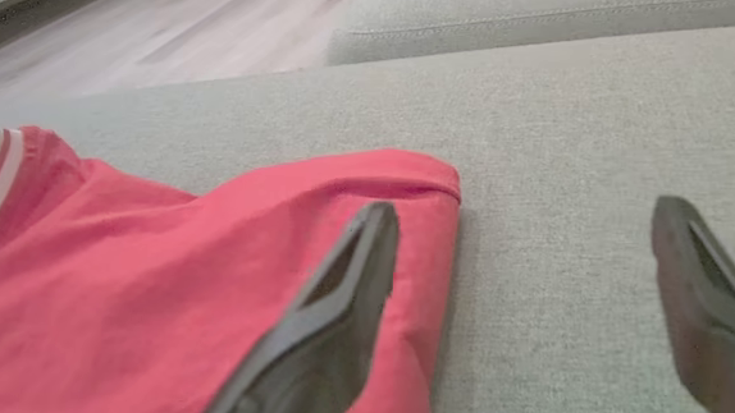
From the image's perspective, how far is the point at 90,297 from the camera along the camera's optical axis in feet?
0.79

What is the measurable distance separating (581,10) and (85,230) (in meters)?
0.52

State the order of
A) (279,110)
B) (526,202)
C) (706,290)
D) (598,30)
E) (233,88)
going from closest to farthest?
(706,290), (526,202), (279,110), (233,88), (598,30)

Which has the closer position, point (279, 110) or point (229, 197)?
point (229, 197)

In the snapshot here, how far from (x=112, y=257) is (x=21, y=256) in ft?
0.15

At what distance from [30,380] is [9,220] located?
0.09 metres

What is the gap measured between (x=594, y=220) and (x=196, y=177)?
223 mm

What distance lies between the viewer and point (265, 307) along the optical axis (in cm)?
22.7

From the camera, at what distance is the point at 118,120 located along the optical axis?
0.49m

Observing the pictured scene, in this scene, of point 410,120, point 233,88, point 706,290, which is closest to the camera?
point 706,290

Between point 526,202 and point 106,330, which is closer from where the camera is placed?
point 106,330

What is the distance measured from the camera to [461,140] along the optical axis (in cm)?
33.5

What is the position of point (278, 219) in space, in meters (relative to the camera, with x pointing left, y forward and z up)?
(0.031, 0.243, -0.004)

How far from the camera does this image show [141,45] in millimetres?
2206

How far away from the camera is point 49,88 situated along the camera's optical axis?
199.9 cm

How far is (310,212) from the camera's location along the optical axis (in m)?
0.25

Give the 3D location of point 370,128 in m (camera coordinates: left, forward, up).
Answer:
(-0.002, 0.374, 0.045)

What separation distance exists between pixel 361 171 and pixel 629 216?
112 mm

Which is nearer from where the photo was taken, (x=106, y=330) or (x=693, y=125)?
(x=106, y=330)

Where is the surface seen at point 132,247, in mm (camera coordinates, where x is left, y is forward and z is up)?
(86, 266, -15)

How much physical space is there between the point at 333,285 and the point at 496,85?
0.32 meters

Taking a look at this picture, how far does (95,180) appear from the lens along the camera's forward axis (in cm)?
31.9

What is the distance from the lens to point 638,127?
30.3 centimetres
